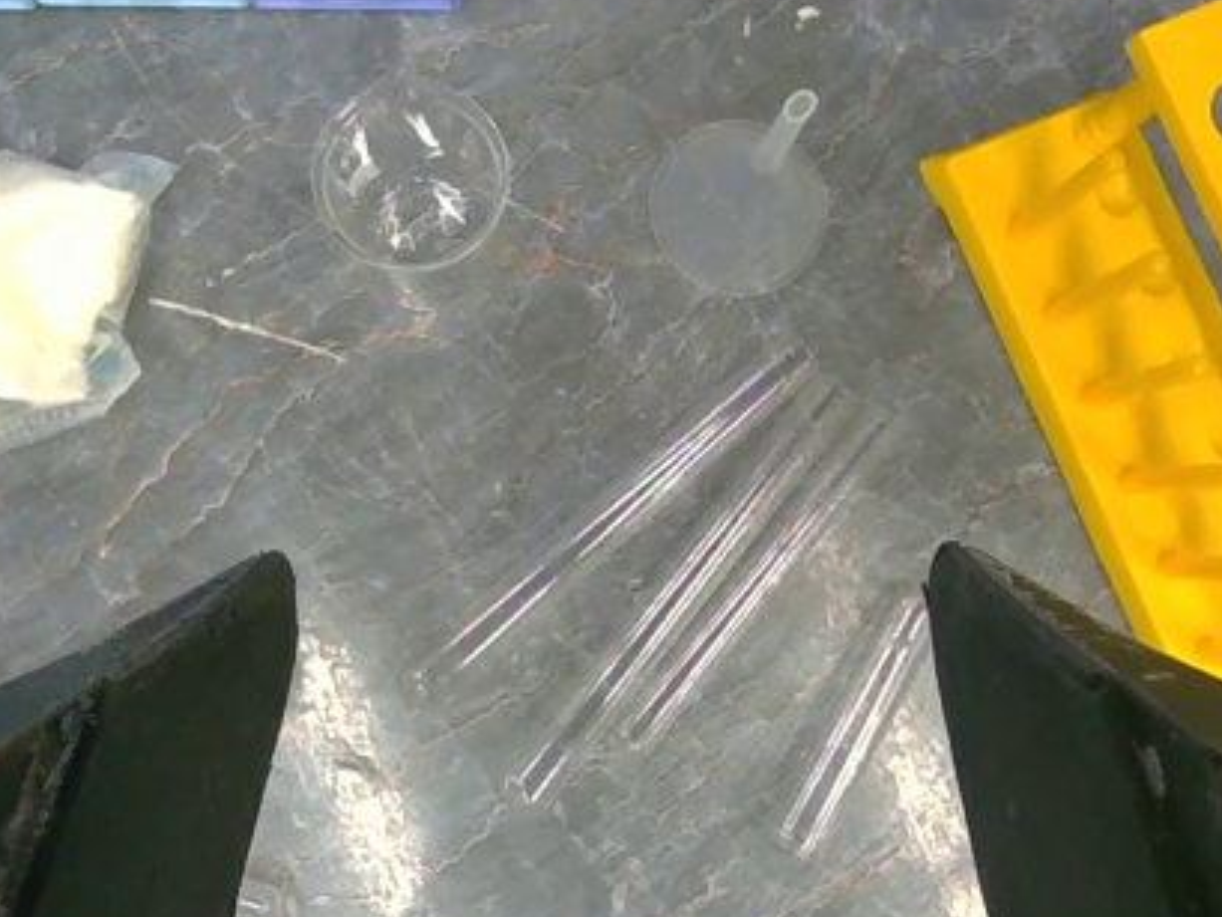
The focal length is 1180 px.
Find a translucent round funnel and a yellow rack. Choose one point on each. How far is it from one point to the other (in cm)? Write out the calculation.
Translucent round funnel: pixel (742, 198), depth ~ 42.1 cm
Yellow rack: pixel (1220, 557), depth ~ 39.2 cm
Gap across the image ~ 20.2 cm
Depth gap = 42.1 - 39.2 = 2.9 cm
Total distance = sqrt(gap across the image**2 + depth gap**2) = sqrt(20.2**2 + 2.9**2) = 20.4 cm
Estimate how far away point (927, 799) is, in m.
0.404
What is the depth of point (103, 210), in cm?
36.9
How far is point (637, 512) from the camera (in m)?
0.407
